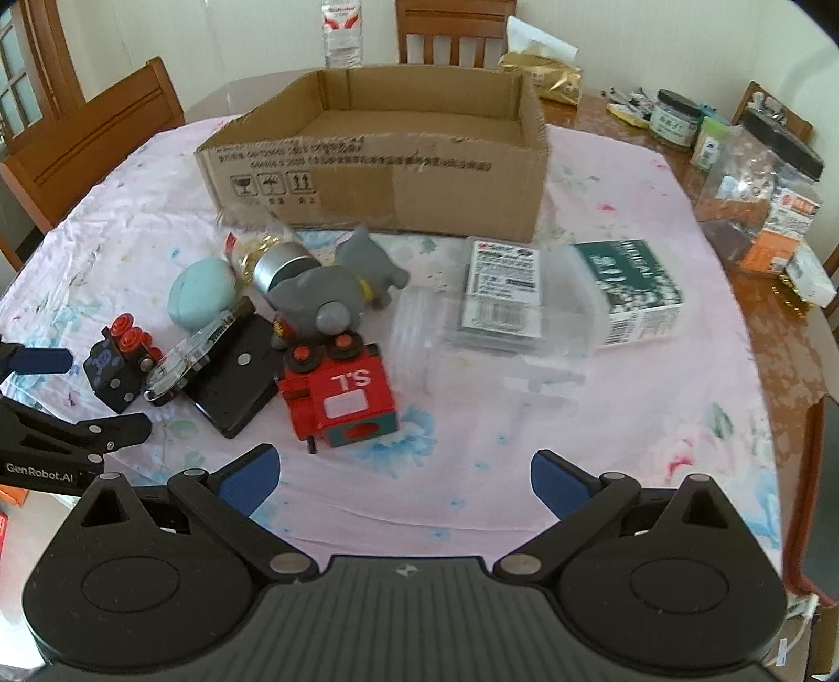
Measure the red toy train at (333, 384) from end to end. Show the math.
Physical span: about 4.8 cm
Edges: (323, 345), (349, 443)
Apparent span = sqrt((349 - 323)^2 + (443 - 345)^2) = 101 px
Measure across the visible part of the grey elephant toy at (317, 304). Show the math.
Physical span: about 7.3 cm
Edges: (274, 335), (388, 256)
Apparent span = sqrt((388 - 274)^2 + (335 - 256)^2) = 139 px
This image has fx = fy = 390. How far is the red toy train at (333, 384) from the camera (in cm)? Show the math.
Distance = focal length * physical span / apparent span = 390 * 4.8 / 101 = 18.5 cm
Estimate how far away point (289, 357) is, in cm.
18.3
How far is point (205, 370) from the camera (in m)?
0.20
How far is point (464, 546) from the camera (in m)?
0.16
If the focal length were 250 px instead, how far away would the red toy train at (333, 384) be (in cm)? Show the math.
Distance = focal length * physical span / apparent span = 250 * 4.8 / 101 = 11.9 cm
